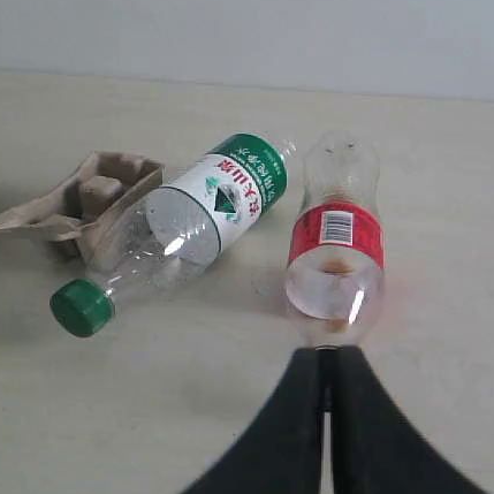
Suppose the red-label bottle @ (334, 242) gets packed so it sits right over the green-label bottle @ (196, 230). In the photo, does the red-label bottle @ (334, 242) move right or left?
left
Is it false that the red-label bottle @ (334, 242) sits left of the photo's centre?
yes
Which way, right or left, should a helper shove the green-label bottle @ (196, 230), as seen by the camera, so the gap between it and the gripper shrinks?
right
